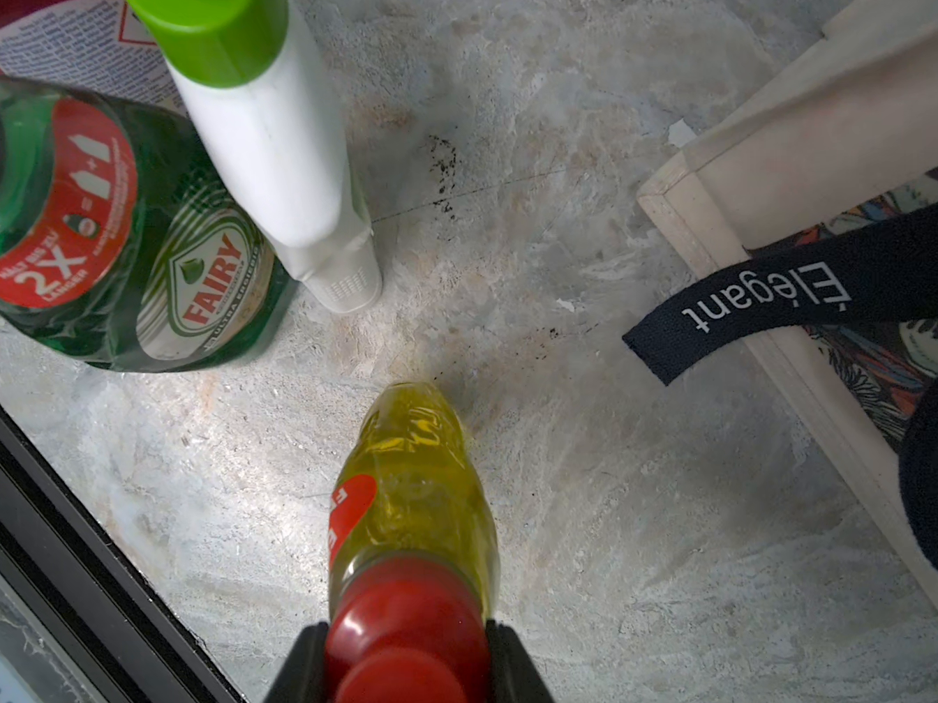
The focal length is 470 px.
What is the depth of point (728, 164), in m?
0.214
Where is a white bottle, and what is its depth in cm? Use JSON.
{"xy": [225, 25], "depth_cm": 9.0}
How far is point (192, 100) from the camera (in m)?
0.112
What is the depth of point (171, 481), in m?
0.280
